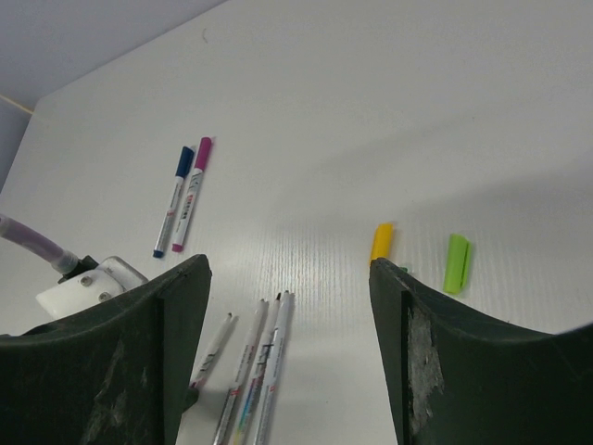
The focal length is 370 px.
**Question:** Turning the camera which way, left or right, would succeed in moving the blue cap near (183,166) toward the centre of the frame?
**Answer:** left

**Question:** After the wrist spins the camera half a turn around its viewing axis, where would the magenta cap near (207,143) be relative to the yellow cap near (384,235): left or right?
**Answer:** right

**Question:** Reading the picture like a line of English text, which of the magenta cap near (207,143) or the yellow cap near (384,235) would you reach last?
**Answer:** the yellow cap

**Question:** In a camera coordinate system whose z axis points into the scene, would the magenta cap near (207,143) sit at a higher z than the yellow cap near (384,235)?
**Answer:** yes

